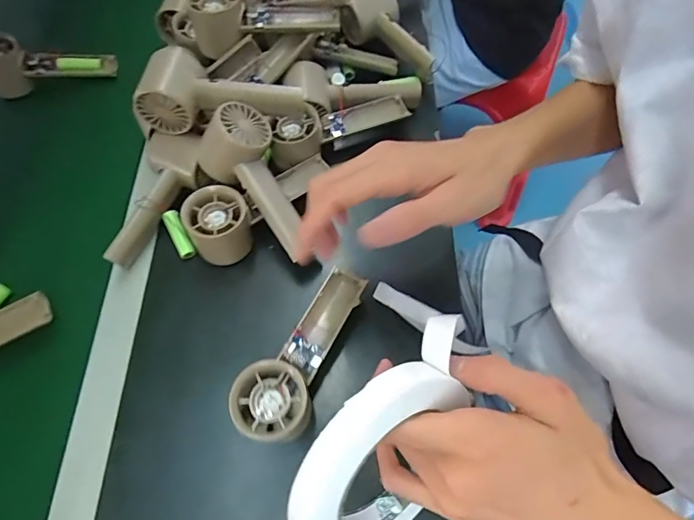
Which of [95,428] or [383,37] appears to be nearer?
[95,428]

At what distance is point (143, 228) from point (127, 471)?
0.22m

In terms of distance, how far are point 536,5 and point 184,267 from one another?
2.546ft

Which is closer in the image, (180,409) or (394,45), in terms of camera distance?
(180,409)

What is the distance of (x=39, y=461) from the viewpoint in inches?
15.99

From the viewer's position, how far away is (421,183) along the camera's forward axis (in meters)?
0.28

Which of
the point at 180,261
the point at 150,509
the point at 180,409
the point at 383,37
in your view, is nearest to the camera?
the point at 150,509

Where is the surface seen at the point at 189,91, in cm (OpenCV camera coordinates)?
(-14.7, -15.7, 40.9)

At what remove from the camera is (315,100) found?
0.48 meters

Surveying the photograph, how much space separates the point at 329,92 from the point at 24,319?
1.227 ft

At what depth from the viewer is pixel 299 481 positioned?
202 millimetres

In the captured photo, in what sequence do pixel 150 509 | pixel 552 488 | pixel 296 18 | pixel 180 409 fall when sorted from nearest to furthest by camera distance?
pixel 552 488, pixel 150 509, pixel 180 409, pixel 296 18

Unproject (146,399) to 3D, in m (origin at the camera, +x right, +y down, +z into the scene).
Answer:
(-0.181, 0.125, 0.391)

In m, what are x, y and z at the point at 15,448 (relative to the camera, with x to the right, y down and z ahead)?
(-0.307, 0.175, 0.401)

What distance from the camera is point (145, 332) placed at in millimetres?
407

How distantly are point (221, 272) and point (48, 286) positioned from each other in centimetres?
58.4

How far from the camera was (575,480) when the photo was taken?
0.22 metres

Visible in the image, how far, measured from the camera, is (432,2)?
2.738 ft

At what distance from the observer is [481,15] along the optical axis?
81.1cm

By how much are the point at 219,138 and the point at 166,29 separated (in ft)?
0.91

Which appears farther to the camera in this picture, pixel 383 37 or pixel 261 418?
pixel 383 37

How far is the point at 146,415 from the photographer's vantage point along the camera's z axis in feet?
1.26

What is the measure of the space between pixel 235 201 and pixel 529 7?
70.7 centimetres
